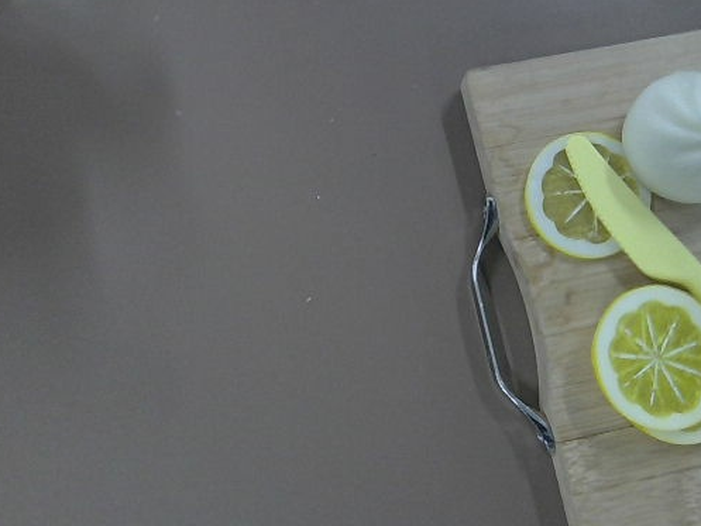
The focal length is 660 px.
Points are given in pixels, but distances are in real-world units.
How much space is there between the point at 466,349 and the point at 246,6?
0.683ft

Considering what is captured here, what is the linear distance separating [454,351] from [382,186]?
89 millimetres

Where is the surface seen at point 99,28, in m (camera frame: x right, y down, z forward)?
(-0.128, -0.120, 0.339)

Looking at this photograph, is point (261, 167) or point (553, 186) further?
point (261, 167)

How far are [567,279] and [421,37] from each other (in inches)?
5.72

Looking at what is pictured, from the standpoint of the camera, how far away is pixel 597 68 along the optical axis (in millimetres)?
323

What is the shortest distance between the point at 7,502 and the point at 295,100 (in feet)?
0.762

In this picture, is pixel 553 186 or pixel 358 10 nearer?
pixel 553 186

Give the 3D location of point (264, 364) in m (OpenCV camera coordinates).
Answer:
(-0.041, 0.048, 0.319)

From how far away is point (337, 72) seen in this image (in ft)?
1.099

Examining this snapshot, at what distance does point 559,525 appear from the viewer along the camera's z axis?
30.7 centimetres

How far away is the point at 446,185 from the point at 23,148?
0.211 meters

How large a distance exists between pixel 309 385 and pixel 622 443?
0.484 ft

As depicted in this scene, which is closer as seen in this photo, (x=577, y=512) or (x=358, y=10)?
(x=577, y=512)

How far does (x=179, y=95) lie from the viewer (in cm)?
33.4

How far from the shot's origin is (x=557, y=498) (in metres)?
0.309

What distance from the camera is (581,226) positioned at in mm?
306

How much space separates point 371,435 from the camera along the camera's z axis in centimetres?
31.5

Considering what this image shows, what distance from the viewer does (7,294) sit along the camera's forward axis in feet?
1.063

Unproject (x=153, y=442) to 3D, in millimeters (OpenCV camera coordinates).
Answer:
(-92, 83, 315)

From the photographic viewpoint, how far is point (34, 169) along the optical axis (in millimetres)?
331
